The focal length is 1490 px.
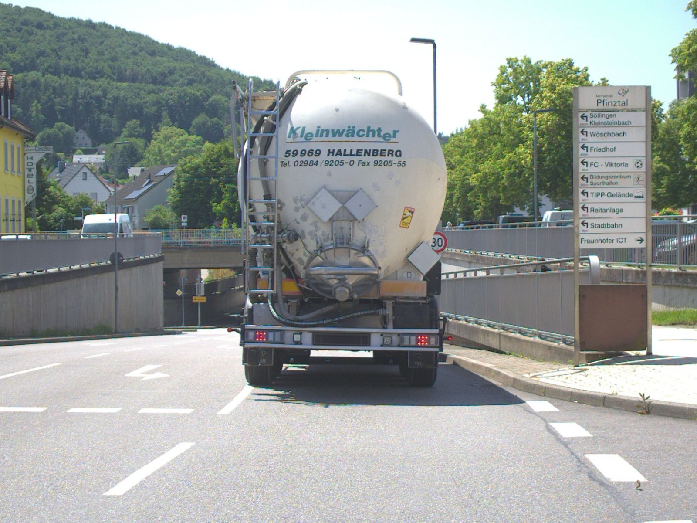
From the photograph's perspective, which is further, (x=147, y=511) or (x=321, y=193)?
(x=321, y=193)

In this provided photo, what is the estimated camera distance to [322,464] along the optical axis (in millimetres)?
10751

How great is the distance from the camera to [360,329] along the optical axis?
17308 millimetres

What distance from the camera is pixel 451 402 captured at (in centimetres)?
1730

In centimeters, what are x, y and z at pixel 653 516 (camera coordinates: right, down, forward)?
(170, 141, 834)

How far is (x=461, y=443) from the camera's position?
1241cm

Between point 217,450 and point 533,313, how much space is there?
53.8 ft

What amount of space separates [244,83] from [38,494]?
8356 millimetres

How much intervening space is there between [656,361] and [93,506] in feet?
39.4

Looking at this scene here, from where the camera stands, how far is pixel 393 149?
17.1 metres

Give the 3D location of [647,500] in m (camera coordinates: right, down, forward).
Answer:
(1.79, 1.42, 8.95)

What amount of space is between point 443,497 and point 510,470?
1375 millimetres

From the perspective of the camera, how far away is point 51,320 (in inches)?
1892

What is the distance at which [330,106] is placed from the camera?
17228 mm

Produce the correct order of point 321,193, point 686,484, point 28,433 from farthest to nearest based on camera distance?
point 321,193
point 28,433
point 686,484

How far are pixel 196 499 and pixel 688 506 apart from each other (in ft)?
9.67

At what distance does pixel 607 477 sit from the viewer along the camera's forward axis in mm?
9998

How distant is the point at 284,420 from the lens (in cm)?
1468

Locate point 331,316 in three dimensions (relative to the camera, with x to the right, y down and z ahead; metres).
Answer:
(-0.19, 0.63, 17.13)

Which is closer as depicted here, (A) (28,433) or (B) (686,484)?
(B) (686,484)

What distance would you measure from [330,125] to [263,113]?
0.82 m

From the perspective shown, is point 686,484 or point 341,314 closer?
point 686,484

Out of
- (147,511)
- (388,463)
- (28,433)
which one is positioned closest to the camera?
(147,511)
